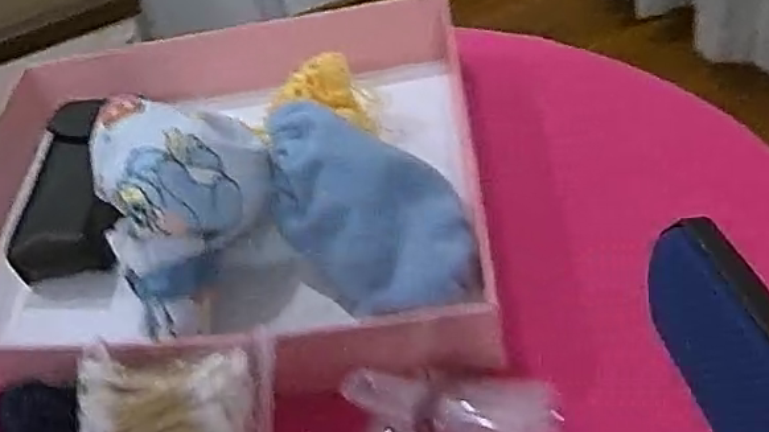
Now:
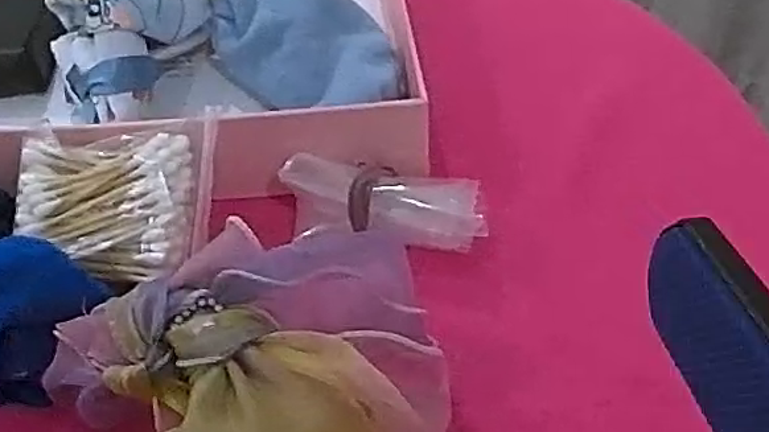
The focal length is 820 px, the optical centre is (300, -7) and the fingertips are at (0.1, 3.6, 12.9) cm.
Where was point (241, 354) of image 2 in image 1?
out of view
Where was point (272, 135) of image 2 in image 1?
[333, 347]
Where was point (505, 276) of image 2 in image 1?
out of view
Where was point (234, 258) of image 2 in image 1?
out of view
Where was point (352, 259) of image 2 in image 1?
out of view
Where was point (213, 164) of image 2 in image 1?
[274, 381]
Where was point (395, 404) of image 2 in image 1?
out of view
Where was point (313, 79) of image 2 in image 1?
[380, 262]
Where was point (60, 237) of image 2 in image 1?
out of view
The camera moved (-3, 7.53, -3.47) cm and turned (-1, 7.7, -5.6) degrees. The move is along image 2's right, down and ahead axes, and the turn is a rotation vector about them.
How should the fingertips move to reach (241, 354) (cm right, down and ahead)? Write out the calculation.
In image 1: out of view, so can't triangulate
Estimated depth ≈ 23.3 cm
Right of the camera ≈ -1.8 cm
Down from the camera ≈ 11.0 cm
From the fingertips = (right, down, depth) − fingertips = (-1.8, 11.0, 23.3) − (0.1, 3.6, 12.9) = (-1.9, 7.4, 10.4) cm
Between the fingers? no
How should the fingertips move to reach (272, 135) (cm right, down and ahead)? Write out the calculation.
In image 1: (333, 347)
Lens distortion: too large to triangulate
Estimated depth ≈ 34.3 cm
Right of the camera = (x − centre x) × depth / focal length = (272 − 300) × 34.3 / 820 = -1.2 cm
Down from the camera = (y − centre y) × depth / focal length = (135 − (-7)) × 34.3 / 820 = 5.9 cm
From the fingertips = (right, down, depth) − fingertips = (-1.2, 5.9, 34.3) − (0.1, 3.6, 12.9) = (-1.3, 2.3, 21.4) cm
Between the fingers? no
